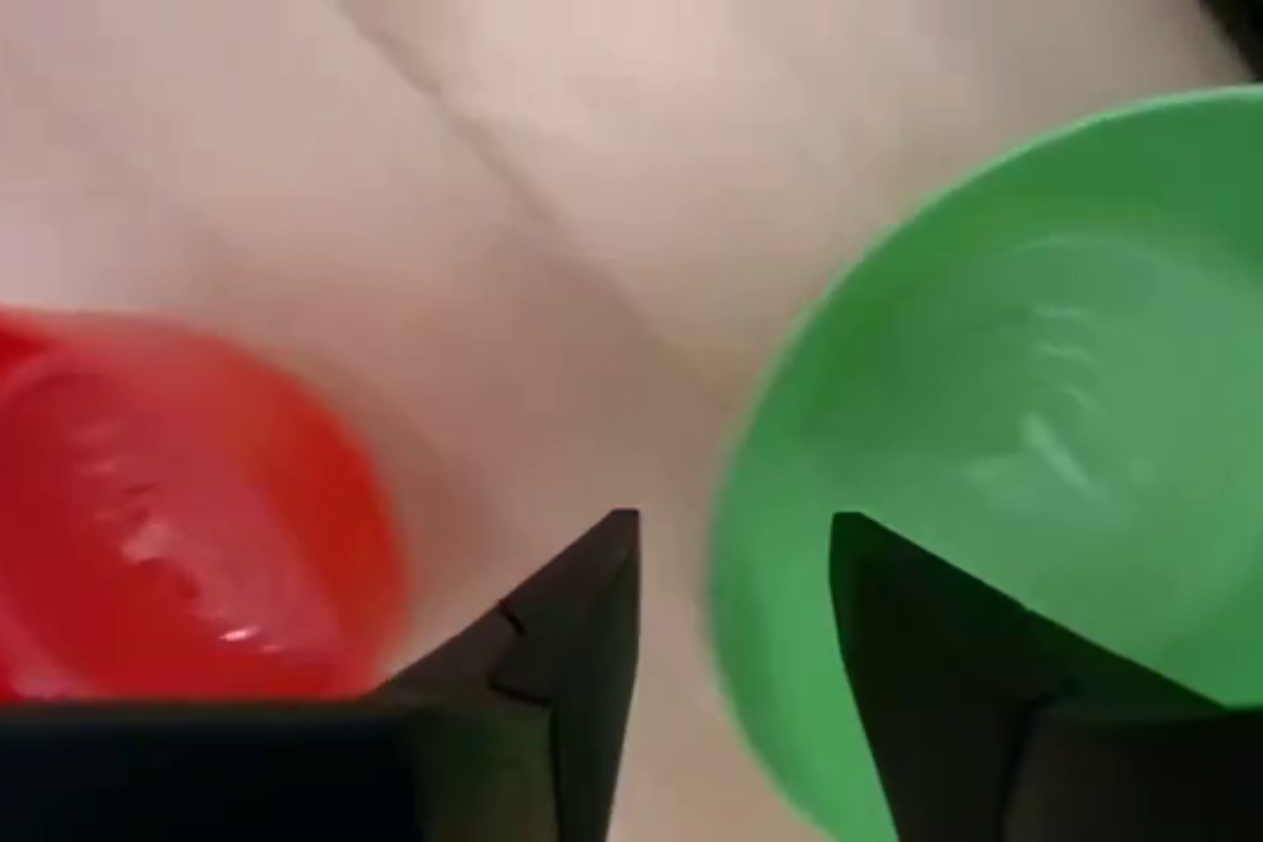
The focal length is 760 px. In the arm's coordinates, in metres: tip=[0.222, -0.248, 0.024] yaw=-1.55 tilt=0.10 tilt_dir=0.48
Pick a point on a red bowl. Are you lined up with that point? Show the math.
Red bowl: at (141, 515)
Going straight down, the gripper lands at: (744, 500)
Error right in the picture ~ -0.117 m
Error up in the picture ~ -0.010 m
Picture right, in the arm's axes = (cos(yaw), sin(yaw)) = (cos(-1.55), sin(-1.55)) = (0.021, -1.000)
Picture up, in the arm's axes = (-sin(yaw), cos(yaw)) = (1.000, 0.021)
Move = error right * picture right + error up * picture up = -0.117 * (0.021, -1.000) + (-0.010) * (1.000, 0.021) = (-0.012, 0.117) m
Goal = tip + move = (0.222, -0.248) + (-0.012, 0.117) = (0.210, -0.131) m
Distance to move = sqrt((-0.012)**2 + 0.117**2) = 0.118 m
Lined up (within 0.02 m)? 0.118 >= 0.02, so no
